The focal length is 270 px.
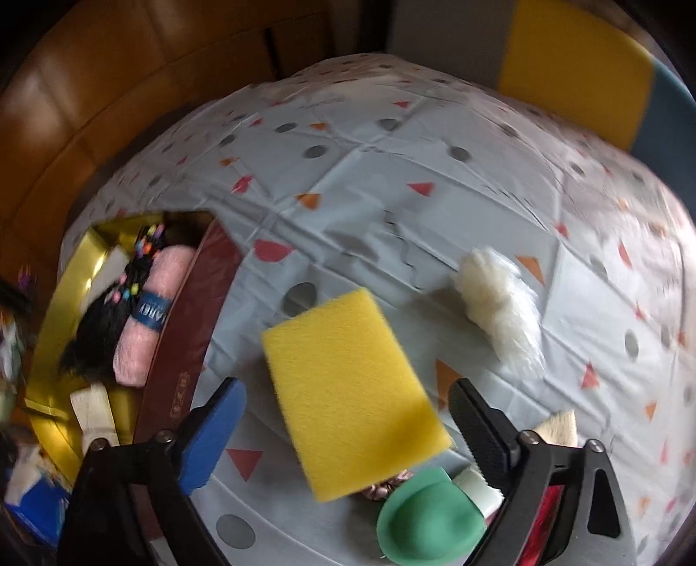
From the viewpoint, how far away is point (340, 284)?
201 mm

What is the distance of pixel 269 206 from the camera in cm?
24.3

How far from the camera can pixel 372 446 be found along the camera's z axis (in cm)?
11.3

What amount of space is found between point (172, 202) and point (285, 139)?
0.565ft

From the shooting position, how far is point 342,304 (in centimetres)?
14.8

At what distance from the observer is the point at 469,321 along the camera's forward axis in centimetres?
18.1

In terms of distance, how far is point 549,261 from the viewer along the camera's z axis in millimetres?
196

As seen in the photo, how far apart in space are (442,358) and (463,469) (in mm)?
81

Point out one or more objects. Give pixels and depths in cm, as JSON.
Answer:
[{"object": "sponge", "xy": [348, 392], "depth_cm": 12.6}]

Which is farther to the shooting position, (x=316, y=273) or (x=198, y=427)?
(x=316, y=273)

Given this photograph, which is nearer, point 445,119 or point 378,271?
point 378,271

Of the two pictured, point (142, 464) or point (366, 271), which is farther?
point (366, 271)

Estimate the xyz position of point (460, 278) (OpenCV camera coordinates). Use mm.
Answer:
(75, -17, 164)

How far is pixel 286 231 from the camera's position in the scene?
8.97 inches

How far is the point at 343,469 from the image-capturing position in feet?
0.35

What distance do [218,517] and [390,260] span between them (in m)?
0.24

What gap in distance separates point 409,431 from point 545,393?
0.416ft

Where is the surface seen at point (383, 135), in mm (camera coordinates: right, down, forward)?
(47, -212, 286)
